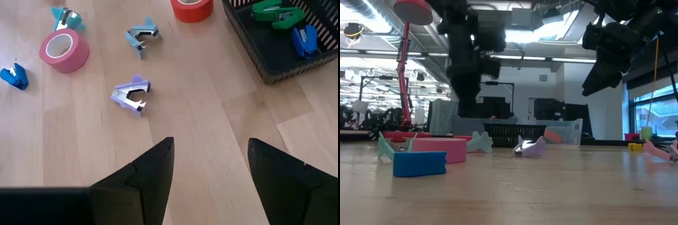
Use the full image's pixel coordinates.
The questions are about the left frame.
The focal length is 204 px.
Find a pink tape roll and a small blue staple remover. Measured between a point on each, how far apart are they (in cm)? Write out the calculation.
Pink tape roll: pixel (63, 50), depth ~ 30.2 cm
Small blue staple remover: pixel (14, 74), depth ~ 29.3 cm
Difference across the image ~ 7.5 cm
Depth difference = 30.2 - 29.3 = 0.9 cm
Distance = sqrt(difference across the image**2 + depth difference**2) = sqrt(7.5**2 + 0.9**2) = 7.6 cm
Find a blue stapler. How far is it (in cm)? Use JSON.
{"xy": [304, 38], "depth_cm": 24.6}
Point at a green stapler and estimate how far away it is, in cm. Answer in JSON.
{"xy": [277, 12], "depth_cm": 26.7}
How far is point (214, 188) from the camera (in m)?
0.215
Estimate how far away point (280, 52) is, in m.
0.262
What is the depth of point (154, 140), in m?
0.244
